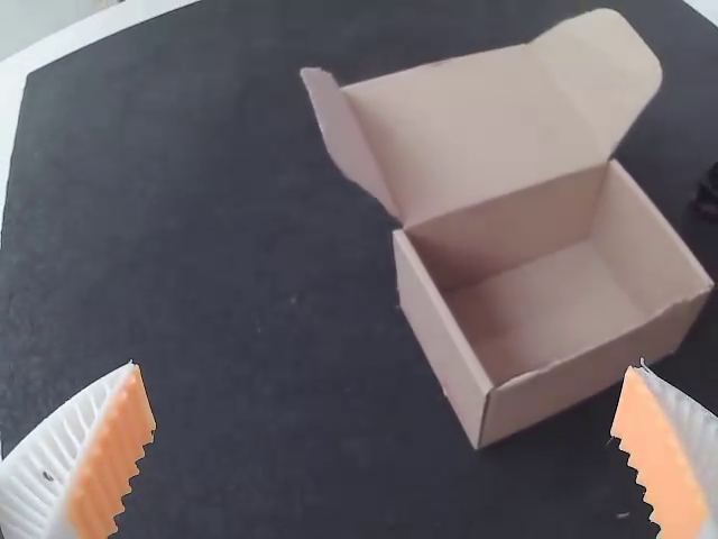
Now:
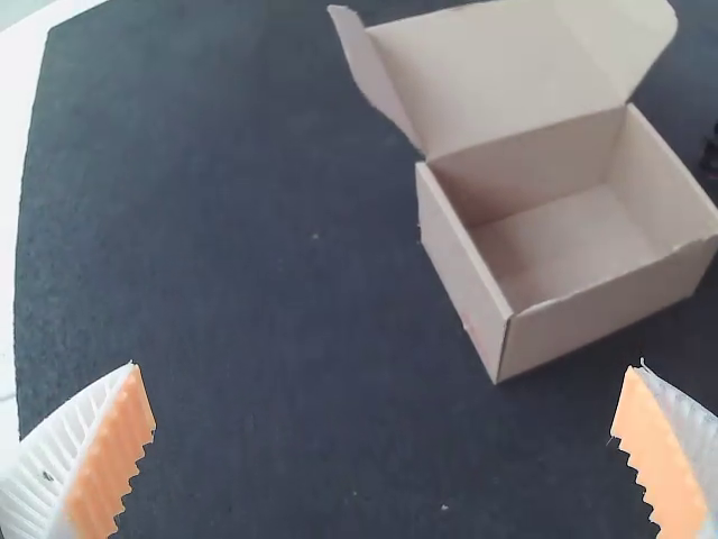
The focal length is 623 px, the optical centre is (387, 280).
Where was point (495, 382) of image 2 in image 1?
[476, 448]
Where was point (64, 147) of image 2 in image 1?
[42, 202]
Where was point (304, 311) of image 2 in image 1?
[283, 379]
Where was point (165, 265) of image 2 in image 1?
[144, 329]
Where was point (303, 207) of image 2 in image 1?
[280, 270]
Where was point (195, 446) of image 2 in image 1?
[179, 512]
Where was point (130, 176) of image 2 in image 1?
[108, 235]
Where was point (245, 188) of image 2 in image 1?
[222, 250]
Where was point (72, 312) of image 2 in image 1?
[53, 374]
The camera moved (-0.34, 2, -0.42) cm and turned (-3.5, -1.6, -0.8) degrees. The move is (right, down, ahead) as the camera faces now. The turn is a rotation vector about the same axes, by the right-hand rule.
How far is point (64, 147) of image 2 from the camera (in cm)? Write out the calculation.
In image 1: (42, 202)
Lens distortion: too large to triangulate
Depth ≈ 57.5 cm
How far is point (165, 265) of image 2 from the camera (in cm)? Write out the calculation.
In image 1: (144, 329)
Lens distortion: too large to triangulate
Depth ≈ 47.2 cm
